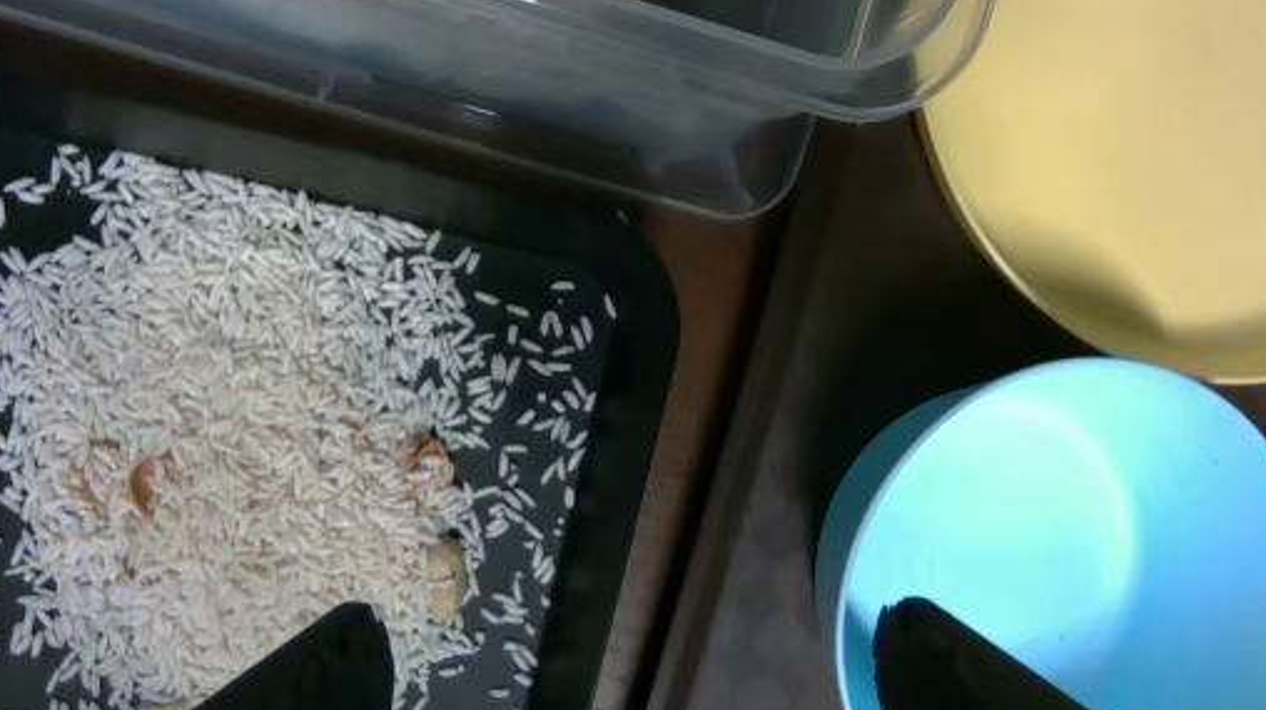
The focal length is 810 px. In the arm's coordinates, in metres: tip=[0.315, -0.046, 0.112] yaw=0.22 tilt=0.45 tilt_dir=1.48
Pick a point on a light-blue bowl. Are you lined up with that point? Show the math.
Light-blue bowl: at (1072, 504)
Spot straight below the gripper: (557, 473)
Offset right in the image ≈ 0.144 m
Offset up in the image ≈ -0.011 m
Image right, in the arm's axes = (cos(yaw), sin(yaw)) = (cos(0.22), sin(0.22)) = (0.976, 0.218)
Image up, in the arm's axes = (-sin(yaw), cos(yaw)) = (-0.218, 0.976)
Move = offset right × image right + offset up × image up = 0.144 × (0.976, 0.218) + (-0.011) × (-0.218, 0.976) = (0.143, 0.021) m
New position = tip + move = (0.315, -0.046) + (0.143, 0.021) = (0.458, -0.025) m
Distance to move = √(0.143² + 0.021²) = 0.145 m
Lined up (within 0.02 m)? 0.145 ≥ 0.02, so no
